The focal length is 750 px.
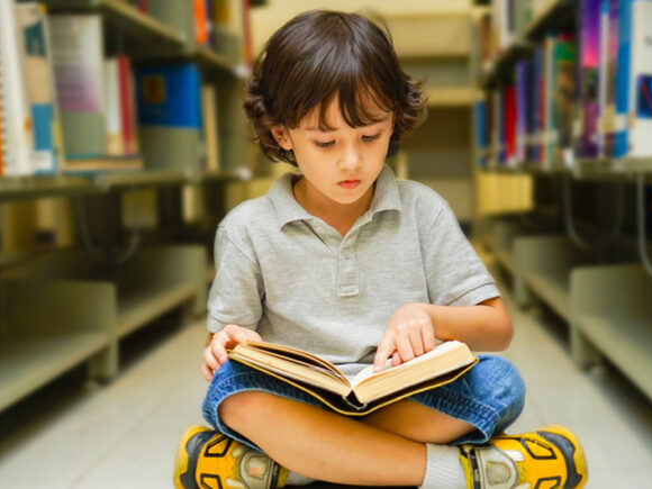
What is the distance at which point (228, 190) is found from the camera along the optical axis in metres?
4.24

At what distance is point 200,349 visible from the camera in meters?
1.98

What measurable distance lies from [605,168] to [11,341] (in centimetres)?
124

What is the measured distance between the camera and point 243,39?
3053 millimetres

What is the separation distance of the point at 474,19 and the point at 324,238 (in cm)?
343

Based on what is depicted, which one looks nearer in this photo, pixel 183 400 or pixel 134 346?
pixel 183 400

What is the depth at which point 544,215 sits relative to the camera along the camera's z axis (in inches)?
137

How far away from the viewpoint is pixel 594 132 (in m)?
1.63

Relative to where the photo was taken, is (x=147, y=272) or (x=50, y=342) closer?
(x=50, y=342)

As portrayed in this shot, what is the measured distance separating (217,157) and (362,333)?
2166 mm

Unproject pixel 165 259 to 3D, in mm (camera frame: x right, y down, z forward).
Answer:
(-526, 48, 2441)

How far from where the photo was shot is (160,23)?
7.15ft

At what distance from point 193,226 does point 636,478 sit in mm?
2566

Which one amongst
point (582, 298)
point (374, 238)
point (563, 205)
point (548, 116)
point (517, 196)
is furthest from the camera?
point (517, 196)

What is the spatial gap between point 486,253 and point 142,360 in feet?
7.46

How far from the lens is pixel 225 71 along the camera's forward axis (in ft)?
9.55

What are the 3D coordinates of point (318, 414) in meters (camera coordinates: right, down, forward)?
(-0.01, 0.18, 0.81)

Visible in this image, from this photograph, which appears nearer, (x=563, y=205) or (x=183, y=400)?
(x=183, y=400)

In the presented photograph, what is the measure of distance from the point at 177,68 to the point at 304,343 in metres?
1.67

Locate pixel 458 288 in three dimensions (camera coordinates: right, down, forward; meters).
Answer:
(0.15, 0.05, 0.85)

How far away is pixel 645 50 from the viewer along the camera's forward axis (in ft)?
4.40

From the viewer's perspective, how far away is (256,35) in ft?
14.8

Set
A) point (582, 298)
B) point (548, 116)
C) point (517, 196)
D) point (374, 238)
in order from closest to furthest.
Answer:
point (374, 238)
point (582, 298)
point (548, 116)
point (517, 196)
